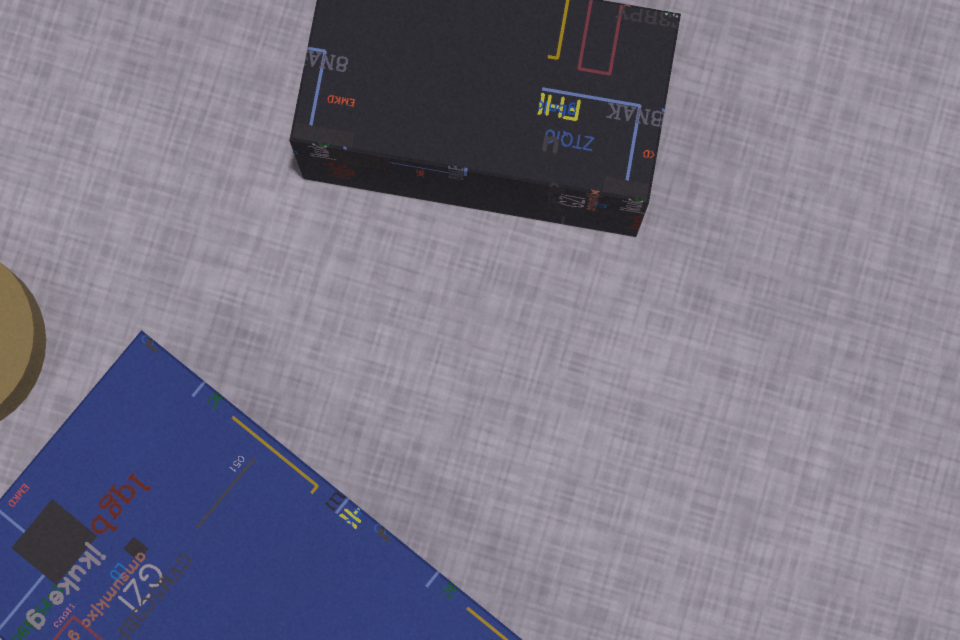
How far back from the lens is the box at (490, 104) in cm? No need to be exact. Just the number. -> 62
Would you say the point at (680, 409) sits under 100 cm away from the camera? -> yes
Where along the depth axis is the point at (485, 43), counting from the camera in cm? No need to be exact. Just the number. -> 62
How far are the box at (490, 104) and the point at (73, 571) from each other in cm? No need to be exact. Just the number. -> 17
